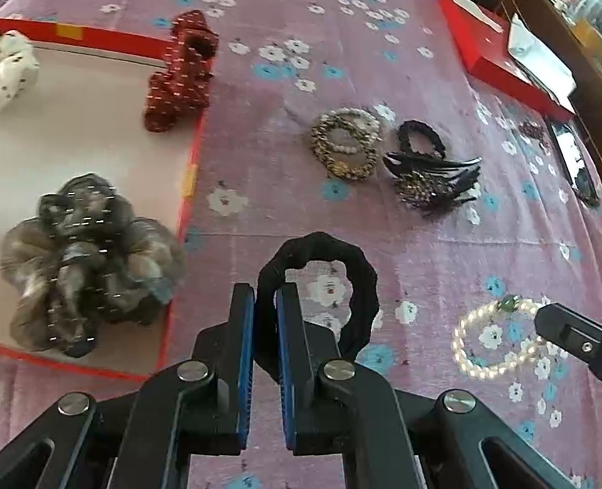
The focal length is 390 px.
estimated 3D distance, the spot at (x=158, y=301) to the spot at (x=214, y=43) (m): 0.177
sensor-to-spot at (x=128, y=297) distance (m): 0.171
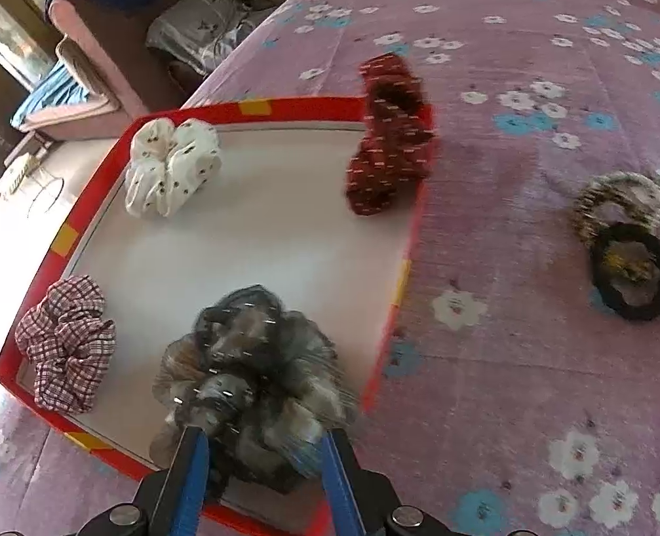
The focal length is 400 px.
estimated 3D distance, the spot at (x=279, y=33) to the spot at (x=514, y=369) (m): 0.428
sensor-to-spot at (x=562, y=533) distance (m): 0.130
